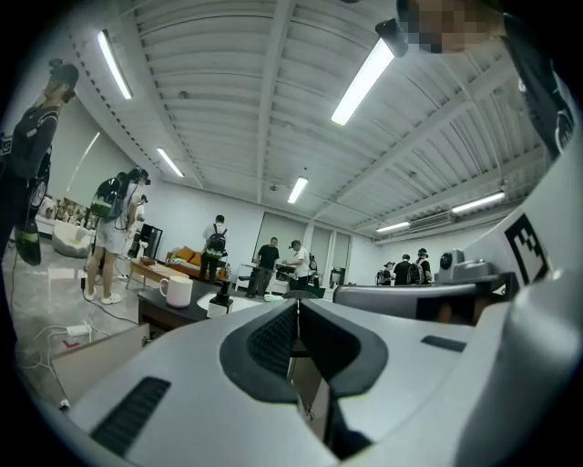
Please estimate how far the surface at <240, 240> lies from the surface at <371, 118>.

4.16 m

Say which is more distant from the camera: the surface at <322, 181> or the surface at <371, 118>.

The surface at <322, 181>

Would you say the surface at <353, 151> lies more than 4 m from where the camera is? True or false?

False

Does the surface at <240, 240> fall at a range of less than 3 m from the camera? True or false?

False

